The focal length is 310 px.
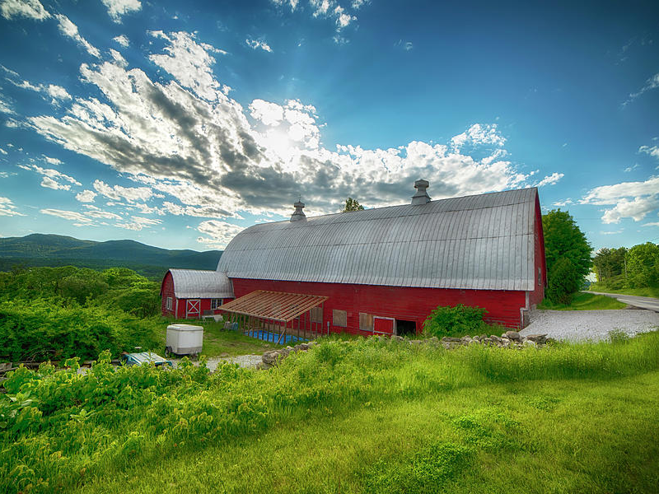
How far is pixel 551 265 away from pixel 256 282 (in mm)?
26347

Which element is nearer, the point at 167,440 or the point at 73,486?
the point at 73,486

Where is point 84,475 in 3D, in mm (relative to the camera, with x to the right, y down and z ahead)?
(-3154, 2963, 4192)

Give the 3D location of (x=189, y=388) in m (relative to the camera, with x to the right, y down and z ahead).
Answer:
(-2.88, 2.93, 6.60)

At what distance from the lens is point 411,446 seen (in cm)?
444

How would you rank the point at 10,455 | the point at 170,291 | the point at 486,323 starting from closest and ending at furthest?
the point at 10,455, the point at 486,323, the point at 170,291

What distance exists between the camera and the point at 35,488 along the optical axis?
383 cm

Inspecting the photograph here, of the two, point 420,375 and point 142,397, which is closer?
point 142,397

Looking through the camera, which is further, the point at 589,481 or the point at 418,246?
the point at 418,246

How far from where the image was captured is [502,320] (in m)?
15.7

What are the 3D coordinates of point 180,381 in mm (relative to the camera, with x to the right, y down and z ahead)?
(-3279, 3004, 7114)

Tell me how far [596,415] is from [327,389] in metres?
4.76

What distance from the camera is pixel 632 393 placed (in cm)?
589

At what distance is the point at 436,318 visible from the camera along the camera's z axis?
16.5m

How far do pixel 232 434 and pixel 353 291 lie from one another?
55.0 ft

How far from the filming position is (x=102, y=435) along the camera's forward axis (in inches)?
194

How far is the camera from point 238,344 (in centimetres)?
2115

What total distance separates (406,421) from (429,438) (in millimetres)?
714

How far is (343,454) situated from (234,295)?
29.7m

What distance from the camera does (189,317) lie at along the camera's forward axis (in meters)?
30.9

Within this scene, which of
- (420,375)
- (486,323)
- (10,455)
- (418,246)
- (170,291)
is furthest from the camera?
(170,291)

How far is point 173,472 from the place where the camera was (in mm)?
4168

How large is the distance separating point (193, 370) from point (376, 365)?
4.67 meters
